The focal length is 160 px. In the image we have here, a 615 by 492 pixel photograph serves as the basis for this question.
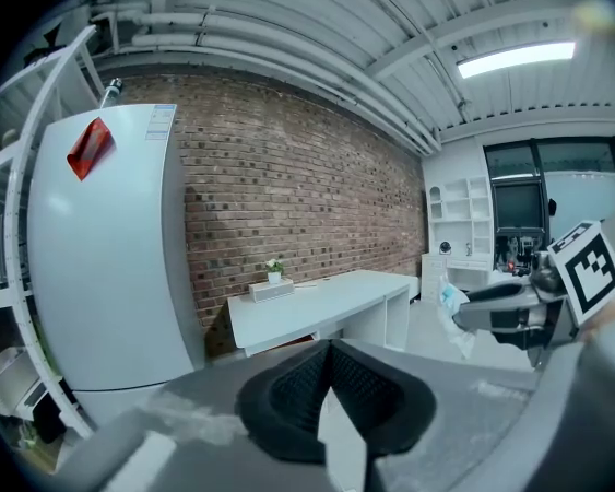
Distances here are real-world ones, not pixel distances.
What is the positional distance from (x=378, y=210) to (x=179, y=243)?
1.786m

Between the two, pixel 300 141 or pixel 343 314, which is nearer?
pixel 343 314

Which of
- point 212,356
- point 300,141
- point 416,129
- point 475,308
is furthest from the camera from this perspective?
point 416,129

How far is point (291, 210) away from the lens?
1.210m

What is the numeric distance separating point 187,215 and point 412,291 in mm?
2677

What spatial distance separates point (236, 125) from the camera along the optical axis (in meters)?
0.990

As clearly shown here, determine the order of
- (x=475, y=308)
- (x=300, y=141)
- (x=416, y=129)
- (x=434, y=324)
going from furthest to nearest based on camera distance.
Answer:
(x=416, y=129)
(x=434, y=324)
(x=300, y=141)
(x=475, y=308)

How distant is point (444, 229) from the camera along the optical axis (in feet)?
6.982

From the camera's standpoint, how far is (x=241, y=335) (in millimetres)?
532

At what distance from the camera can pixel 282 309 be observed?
0.748m

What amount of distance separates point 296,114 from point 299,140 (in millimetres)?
268

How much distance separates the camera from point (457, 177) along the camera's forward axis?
1982 mm

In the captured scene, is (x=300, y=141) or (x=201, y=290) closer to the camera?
(x=201, y=290)

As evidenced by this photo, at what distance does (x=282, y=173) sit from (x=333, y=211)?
1.750 feet

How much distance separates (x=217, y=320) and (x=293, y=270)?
0.616 m

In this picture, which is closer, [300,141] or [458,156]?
[300,141]

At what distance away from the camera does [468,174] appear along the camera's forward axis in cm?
181.9

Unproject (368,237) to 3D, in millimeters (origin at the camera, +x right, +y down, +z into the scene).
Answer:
(636, -89, 1641)

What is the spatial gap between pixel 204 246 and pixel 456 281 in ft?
10.785

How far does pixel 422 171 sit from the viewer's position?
2.481 meters

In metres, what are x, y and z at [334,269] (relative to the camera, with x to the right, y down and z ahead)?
(0.237, 0.206, 1.410)

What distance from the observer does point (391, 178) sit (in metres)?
1.902

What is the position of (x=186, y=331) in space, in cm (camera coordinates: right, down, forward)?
(-42.4, 28.6, 46.5)
